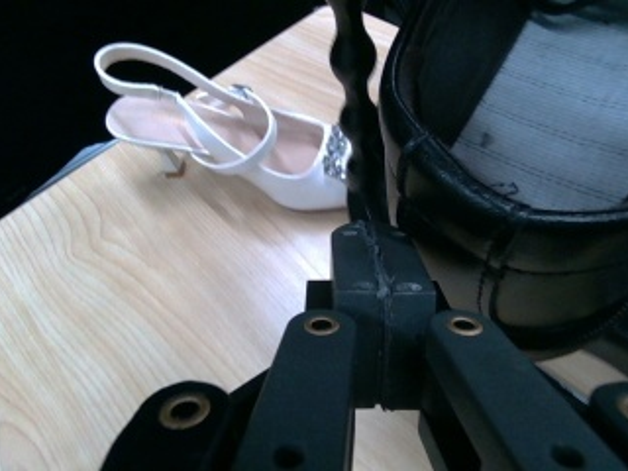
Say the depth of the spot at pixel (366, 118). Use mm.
about 162 mm
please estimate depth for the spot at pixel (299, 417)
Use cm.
about 5.3 cm
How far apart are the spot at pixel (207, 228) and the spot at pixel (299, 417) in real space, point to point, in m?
about 0.300 m
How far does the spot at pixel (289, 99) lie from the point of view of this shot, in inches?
about 16.1 in
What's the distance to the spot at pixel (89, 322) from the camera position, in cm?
about 31.1 cm
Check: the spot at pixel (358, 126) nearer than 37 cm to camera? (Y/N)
Y
